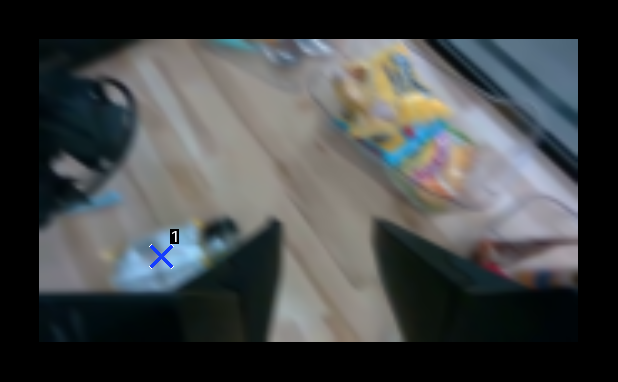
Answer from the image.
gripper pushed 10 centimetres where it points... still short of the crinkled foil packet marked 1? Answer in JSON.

{"value": true}

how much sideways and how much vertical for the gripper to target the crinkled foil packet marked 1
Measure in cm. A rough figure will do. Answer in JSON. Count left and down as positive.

{"left_cm": 19, "down_cm": 14}

